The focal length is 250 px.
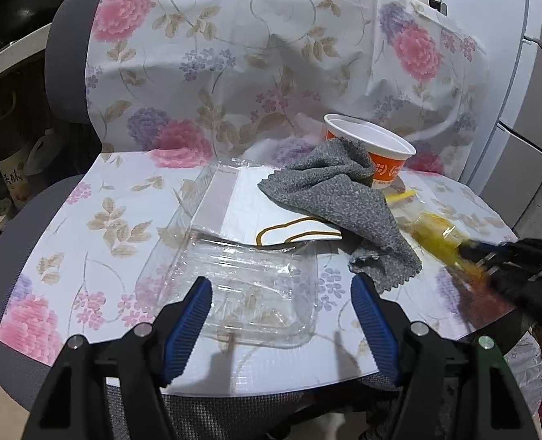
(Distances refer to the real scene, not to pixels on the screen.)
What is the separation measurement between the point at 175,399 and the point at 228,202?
0.627 ft

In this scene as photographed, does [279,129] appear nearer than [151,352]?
No

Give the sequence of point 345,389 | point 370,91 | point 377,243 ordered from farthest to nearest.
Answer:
point 370,91 → point 377,243 → point 345,389

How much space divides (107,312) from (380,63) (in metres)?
0.483

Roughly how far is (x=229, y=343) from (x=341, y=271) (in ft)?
0.383

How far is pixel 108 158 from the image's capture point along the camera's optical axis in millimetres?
358

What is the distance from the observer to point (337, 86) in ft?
1.111

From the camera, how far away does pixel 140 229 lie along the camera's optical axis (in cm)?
25.2

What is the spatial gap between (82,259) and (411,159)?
568 millimetres

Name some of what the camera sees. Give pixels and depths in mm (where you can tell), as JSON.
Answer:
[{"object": "wrapper", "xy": [439, 237], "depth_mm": 241}, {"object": "clear plastic clamshell tray", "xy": [237, 290]}, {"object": "white flat package", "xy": [257, 208], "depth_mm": 251}, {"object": "grey cabinet", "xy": [541, 107]}, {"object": "flowered cloth", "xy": [79, 229], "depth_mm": 238}, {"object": "orange-and-white paper cup", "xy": [371, 151], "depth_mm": 287}]

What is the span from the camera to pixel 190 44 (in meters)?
0.268

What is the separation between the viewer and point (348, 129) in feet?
1.243

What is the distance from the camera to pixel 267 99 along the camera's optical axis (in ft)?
1.113

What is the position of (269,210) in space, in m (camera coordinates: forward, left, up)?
(0.249, 0.001, 0.010)

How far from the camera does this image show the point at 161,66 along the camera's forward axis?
278 mm

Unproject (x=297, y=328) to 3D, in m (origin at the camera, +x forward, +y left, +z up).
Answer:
(0.176, -0.019, -0.082)

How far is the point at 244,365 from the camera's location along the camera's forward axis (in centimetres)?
15.2

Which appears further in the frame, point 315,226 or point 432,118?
point 432,118
